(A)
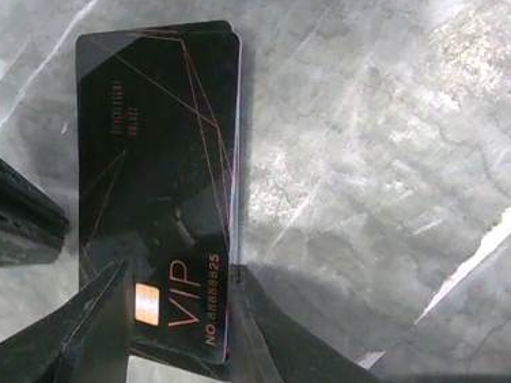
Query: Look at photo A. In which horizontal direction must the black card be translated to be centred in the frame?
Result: Right.
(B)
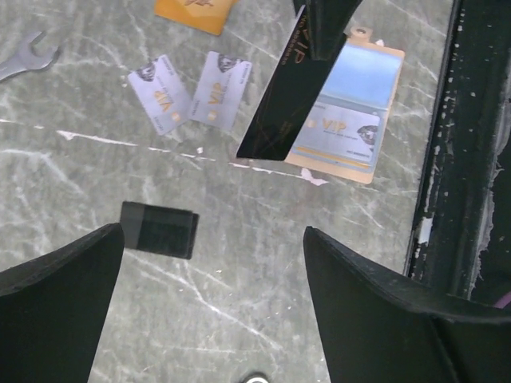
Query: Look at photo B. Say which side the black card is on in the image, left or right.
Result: Left.
